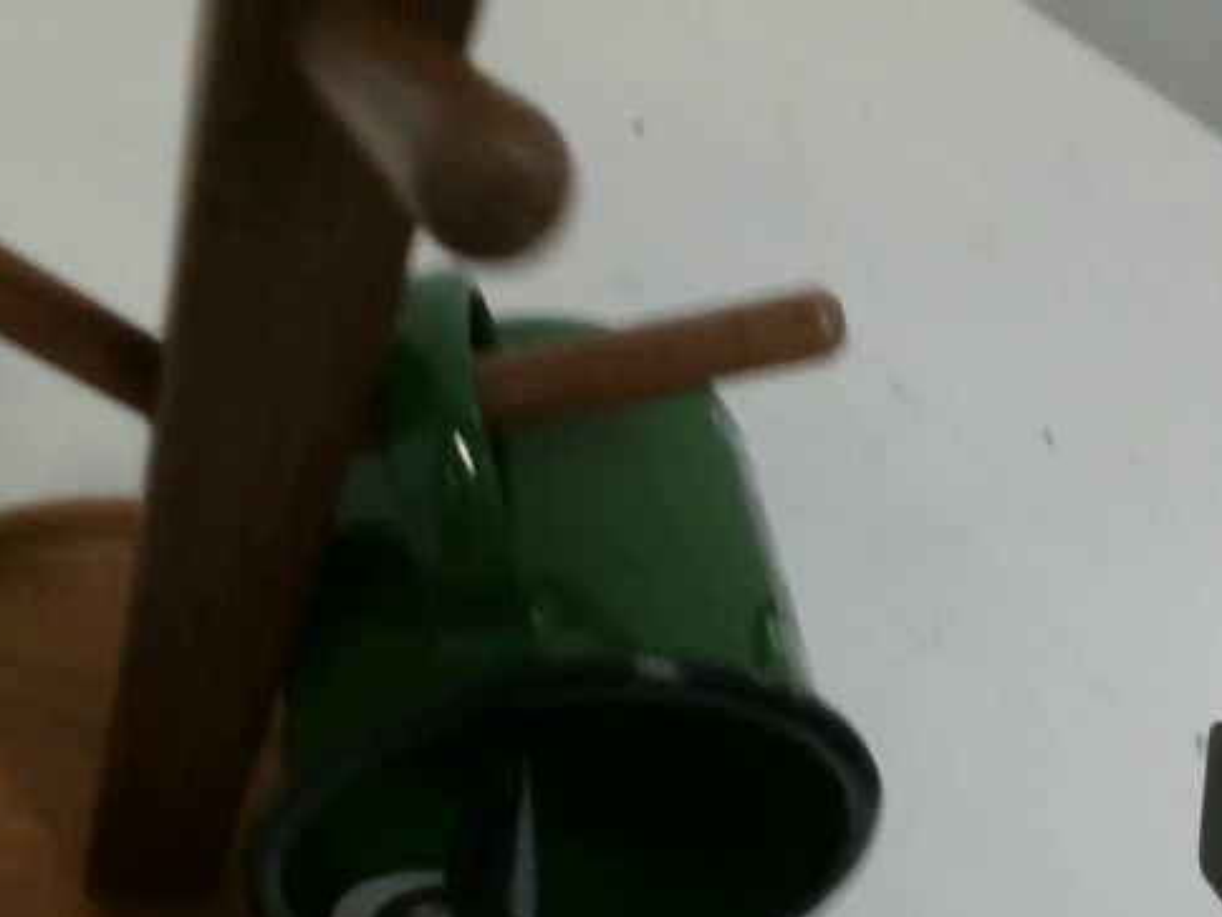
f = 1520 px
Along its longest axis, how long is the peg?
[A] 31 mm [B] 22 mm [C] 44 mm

C

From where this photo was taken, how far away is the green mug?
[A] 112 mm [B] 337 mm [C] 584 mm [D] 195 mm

D

